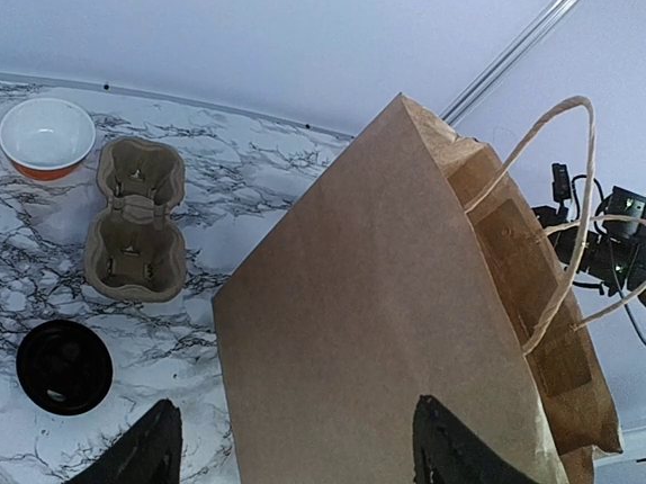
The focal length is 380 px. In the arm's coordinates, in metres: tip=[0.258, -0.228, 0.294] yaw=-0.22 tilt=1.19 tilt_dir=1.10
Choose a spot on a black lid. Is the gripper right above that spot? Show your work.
Black lid: at (64, 368)
Where the gripper would land: (133, 453)
Error right in the picture ≈ -0.078 m
Error up in the picture ≈ 0.063 m
Picture right, in the arm's axes = (cos(yaw), sin(yaw)) = (cos(-0.22), sin(-0.22)) = (0.976, -0.218)
Picture up, in the arm's axes = (-sin(yaw), cos(yaw)) = (0.218, 0.976)
Move = error right × picture right + error up × picture up = -0.078 × (0.976, -0.218) + 0.063 × (0.218, 0.976) = (-0.062, 0.078) m
New position = tip + move = (0.258, -0.228) + (-0.062, 0.078) = (0.196, -0.150) m
Distance to move = √((-0.062)² + 0.078²) = 0.100 m
Lined up (within 0.02 m)? 0.100 ≥ 0.02, so no
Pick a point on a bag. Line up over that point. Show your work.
Bag: at (382, 298)
Where the gripper would land: (133, 453)
Error right in the picture ≈ 0.083 m
Error up in the picture ≈ 0.078 m
Picture right, in the arm's axes = (cos(yaw), sin(yaw)) = (cos(-0.22), sin(-0.22)) = (0.976, -0.218)
Picture up, in the arm's axes = (-sin(yaw), cos(yaw)) = (0.218, 0.976)
Move = error right × picture right + error up × picture up = 0.083 × (0.976, -0.218) + 0.078 × (0.218, 0.976) = (0.098, 0.058) m
New position = tip + move = (0.258, -0.228) + (0.098, 0.058) = (0.356, -0.170) m
Distance to move = √(0.098² + 0.058²) = 0.114 m
Already lined up (within 0.02 m)? 0.114 ≥ 0.02, so no
